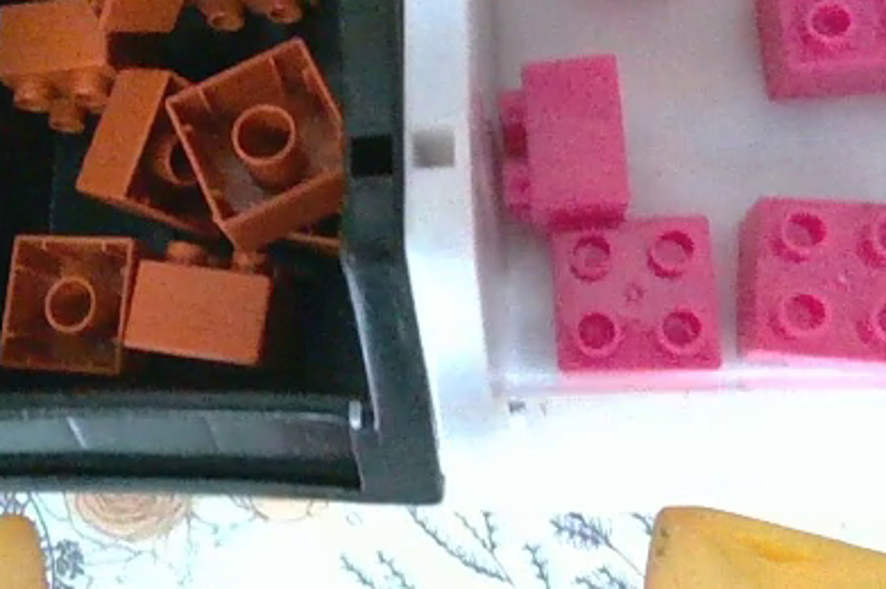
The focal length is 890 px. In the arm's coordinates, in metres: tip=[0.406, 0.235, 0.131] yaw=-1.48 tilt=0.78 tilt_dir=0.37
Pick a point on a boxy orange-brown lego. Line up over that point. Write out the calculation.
Boxy orange-brown lego: at (261, 130)
Spot straight below the gripper: (474, 523)
Gap right in the image: about -0.033 m
Gap up in the image: about 0.079 m
Image right, in the arm's axes = (cos(yaw), sin(yaw)) = (cos(-1.48), sin(-1.48)) = (0.091, -0.996)
Image up, in the arm's axes = (-sin(yaw), cos(yaw)) = (0.996, 0.091)
Move = gap right * image right + gap up * image up = -0.033 * (0.091, -0.996) + 0.079 * (0.996, 0.091) = (0.076, 0.040) m
New position = tip + move = (0.406, 0.235) + (0.076, 0.040) = (0.482, 0.275) m
Distance to move = sqrt(0.076^2 + 0.040^2) = 0.086 m
Already lined up (within 0.02 m)? 0.086 >= 0.02, so no
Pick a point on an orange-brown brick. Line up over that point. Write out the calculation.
Orange-brown brick: at (69, 288)
Spot straight below the gripper: (474, 523)
Gap right in the image: about -0.089 m
Gap up in the image: about 0.055 m
Image right, in the arm's axes = (cos(yaw), sin(yaw)) = (cos(-1.48), sin(-1.48)) = (0.091, -0.996)
Image up, in the arm's axes = (-sin(yaw), cos(yaw)) = (0.996, 0.091)
Move = gap right * image right + gap up * image up = -0.089 * (0.091, -0.996) + 0.055 * (0.996, 0.091) = (0.047, 0.094) m
New position = tip + move = (0.406, 0.235) + (0.047, 0.094) = (0.453, 0.329) m
Distance to move = sqrt(0.047^2 + 0.094^2) = 0.105 m
Already lined up (within 0.02 m)? 0.105 >= 0.02, so no
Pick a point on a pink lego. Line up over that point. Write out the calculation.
Pink lego: at (850, 1)
Spot straight below the gripper: (474, 523)
Gap right in the image: about 0.088 m
Gap up in the image: about 0.102 m
Image right, in the arm's axes = (cos(yaw), sin(yaw)) = (cos(-1.48), sin(-1.48)) = (0.091, -0.996)
Image up, in the arm's axes = (-sin(yaw), cos(yaw)) = (0.996, 0.091)
Move = gap right * image right + gap up * image up = 0.088 * (0.091, -0.996) + 0.102 * (0.996, 0.091) = (0.110, -0.078) m
New position = tip + move = (0.406, 0.235) + (0.110, -0.078) = (0.516, 0.157) m
Distance to move = sqrt(0.110^2 + (-0.078)^2) = 0.135 m
Already lined up (within 0.02 m)? 0.135 >= 0.02, so no
